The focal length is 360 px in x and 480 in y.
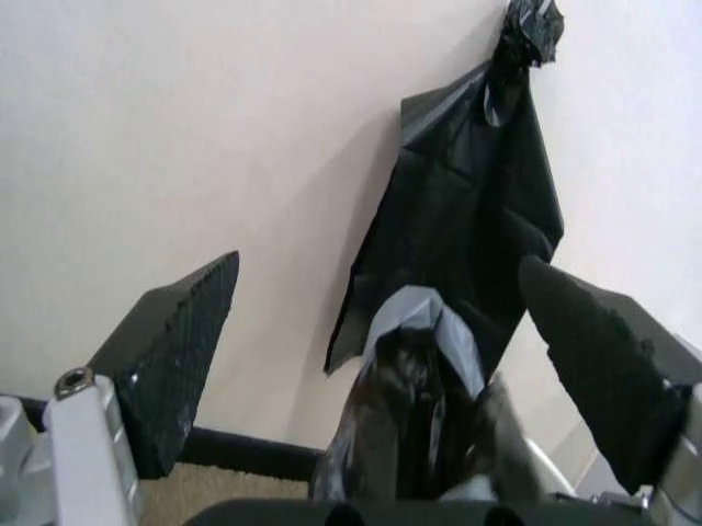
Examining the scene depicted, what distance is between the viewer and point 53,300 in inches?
16.10

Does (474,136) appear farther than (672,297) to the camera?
No

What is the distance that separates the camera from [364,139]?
449 mm

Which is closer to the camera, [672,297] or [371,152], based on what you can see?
[371,152]

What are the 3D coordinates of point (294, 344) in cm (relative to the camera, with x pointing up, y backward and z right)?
(-8.7, -51.9, -8.1)

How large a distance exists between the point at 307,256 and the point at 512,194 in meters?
0.284

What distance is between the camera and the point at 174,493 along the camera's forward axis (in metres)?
0.490

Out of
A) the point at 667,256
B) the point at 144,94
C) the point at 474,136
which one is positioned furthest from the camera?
the point at 667,256

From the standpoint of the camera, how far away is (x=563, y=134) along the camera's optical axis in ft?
1.709

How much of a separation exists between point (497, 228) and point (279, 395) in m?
0.368

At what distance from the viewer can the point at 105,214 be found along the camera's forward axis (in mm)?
396

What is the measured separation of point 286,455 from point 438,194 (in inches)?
15.36

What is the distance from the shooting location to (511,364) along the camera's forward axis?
644mm

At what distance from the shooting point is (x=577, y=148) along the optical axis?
535 millimetres

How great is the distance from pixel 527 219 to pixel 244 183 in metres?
0.374

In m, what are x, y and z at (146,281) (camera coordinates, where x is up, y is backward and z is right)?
(-0.015, -0.431, -0.248)

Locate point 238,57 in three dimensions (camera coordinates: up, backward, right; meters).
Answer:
(0.168, -0.382, -0.120)

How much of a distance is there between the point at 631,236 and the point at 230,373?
2.269 ft

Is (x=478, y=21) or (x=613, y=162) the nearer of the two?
(x=478, y=21)

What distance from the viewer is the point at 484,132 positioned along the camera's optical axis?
470 mm

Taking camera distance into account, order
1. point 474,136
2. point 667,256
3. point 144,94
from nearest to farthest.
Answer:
point 144,94
point 474,136
point 667,256

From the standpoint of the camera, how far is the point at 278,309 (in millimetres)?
492

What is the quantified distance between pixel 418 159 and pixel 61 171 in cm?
38.5
